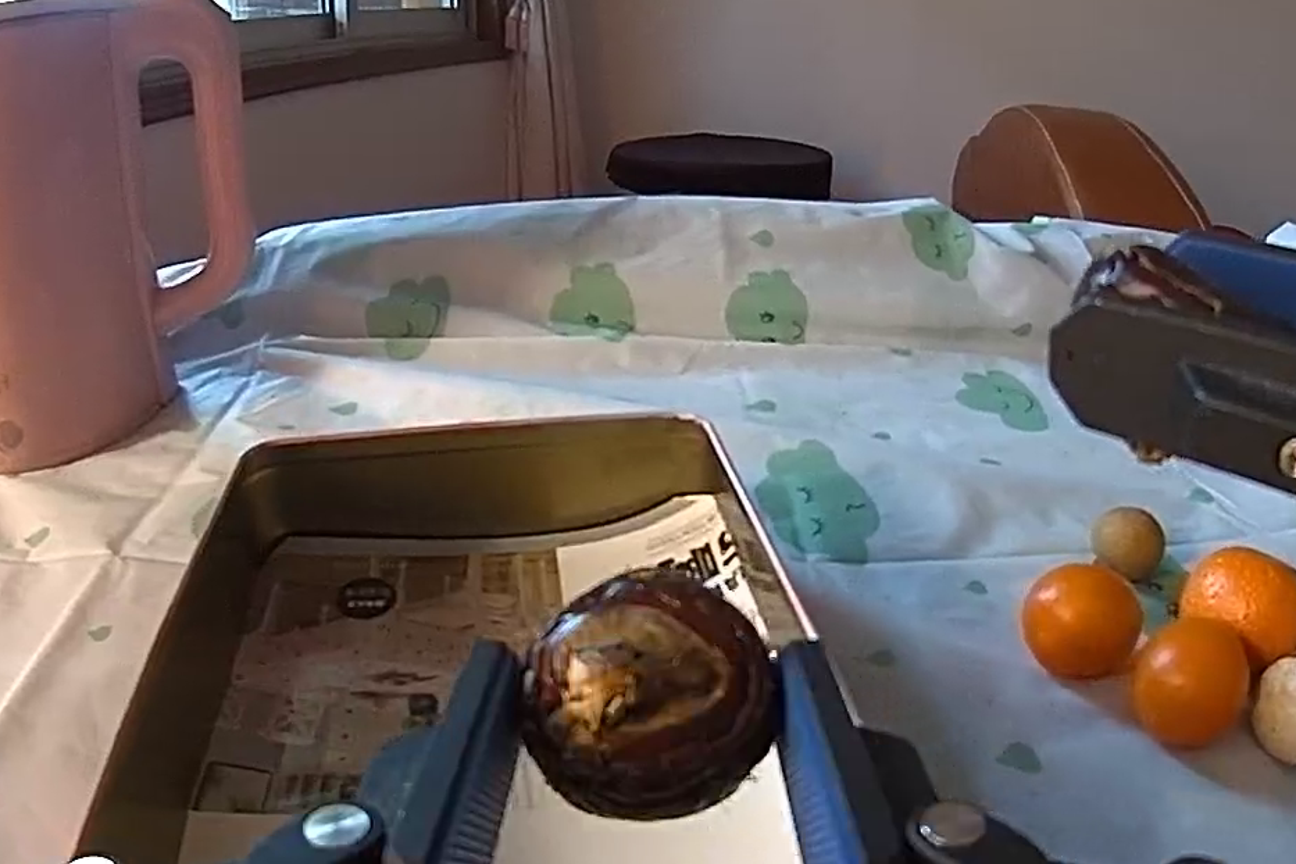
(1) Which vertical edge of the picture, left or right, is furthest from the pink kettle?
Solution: right
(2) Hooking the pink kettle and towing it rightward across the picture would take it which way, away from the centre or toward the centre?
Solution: toward the centre
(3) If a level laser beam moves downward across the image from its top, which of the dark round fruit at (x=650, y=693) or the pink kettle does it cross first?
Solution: the pink kettle
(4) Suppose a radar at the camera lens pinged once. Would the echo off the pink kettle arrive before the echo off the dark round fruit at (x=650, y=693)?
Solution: no
